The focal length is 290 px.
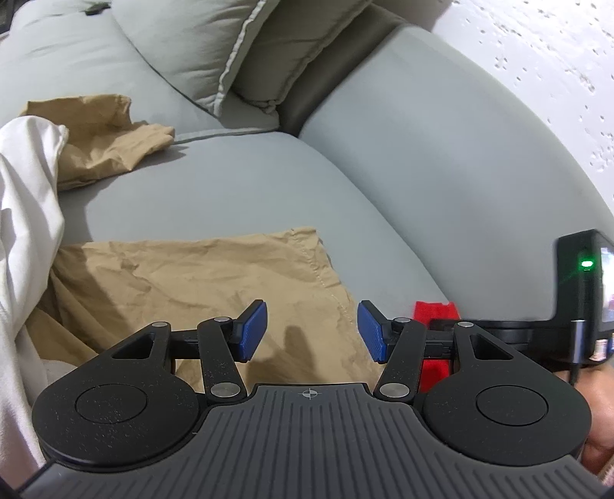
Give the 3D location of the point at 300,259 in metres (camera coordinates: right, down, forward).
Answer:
(-0.013, 0.016, 0.248)

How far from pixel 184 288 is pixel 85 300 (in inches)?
3.03

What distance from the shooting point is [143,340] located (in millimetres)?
82

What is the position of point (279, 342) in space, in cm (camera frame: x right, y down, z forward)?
(-2.5, 7.2, 19.3)

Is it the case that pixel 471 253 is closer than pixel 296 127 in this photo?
Yes

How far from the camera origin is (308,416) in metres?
0.054

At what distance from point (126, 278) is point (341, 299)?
176 mm

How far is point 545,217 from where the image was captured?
0.850ft

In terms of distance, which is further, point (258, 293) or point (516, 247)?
point (516, 247)

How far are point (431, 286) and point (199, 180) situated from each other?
0.294 m

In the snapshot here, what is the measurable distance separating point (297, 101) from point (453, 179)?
26.7 centimetres

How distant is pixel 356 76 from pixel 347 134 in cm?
9.5

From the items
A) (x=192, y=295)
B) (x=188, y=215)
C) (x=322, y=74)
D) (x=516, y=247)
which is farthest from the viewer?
(x=322, y=74)

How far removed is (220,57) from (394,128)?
25.7cm

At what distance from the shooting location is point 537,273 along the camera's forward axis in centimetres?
27.1

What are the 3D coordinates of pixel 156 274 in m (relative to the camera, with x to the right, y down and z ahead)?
(-0.118, 0.025, 0.186)

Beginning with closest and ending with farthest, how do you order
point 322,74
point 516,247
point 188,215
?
point 188,215
point 516,247
point 322,74

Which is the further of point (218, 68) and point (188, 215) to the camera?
point (218, 68)

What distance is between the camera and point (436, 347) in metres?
0.089

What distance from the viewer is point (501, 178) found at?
0.286 m

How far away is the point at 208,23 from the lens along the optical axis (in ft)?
0.899

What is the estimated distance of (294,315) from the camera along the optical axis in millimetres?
212

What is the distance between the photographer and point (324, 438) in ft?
0.156
